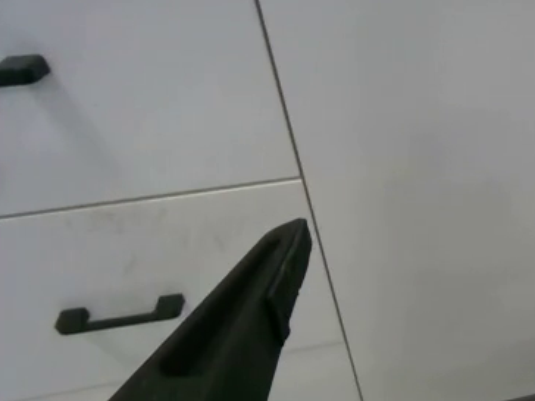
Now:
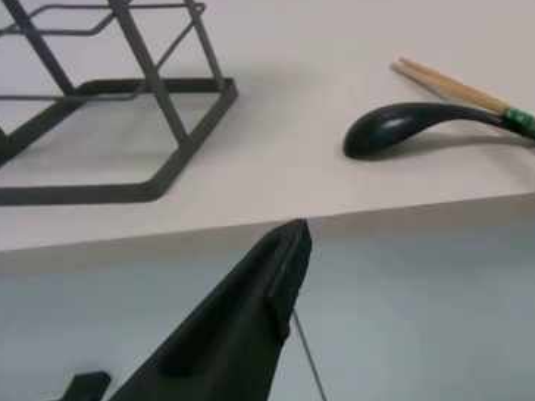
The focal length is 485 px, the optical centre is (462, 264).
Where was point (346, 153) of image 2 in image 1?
out of view
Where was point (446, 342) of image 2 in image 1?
[419, 50]
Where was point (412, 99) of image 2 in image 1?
out of view
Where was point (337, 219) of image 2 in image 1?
out of view
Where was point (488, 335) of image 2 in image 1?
[464, 45]
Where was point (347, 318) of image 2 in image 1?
out of view
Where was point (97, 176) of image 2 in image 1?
out of view
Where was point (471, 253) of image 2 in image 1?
out of view
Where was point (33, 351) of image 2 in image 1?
out of view
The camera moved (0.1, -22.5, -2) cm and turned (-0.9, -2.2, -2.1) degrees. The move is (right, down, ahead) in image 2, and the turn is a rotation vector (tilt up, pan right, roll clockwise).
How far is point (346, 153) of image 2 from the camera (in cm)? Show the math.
Same point in image 1: out of view, so can't triangulate
Depth ~ 30.5 cm
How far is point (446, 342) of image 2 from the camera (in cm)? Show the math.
Same point in image 1: (419, 50)
Lens distortion: small
With the camera's turn undone = (419, 50) rotated by (0.9, 2.2, 2.1) degrees = (446, 40)
Shift in y = 40 - 342 = -302 px
Pixels from centre = 40 - 264 = -224 px
Depth = (focal length * move down - pixels from centre * move ahead) / shift = (485 * (-22.5) - (-224) * (-2)) / (-302) = (-10912.5 - 448) / (-302) = -11360.5 / (-302) = 37.6 cm
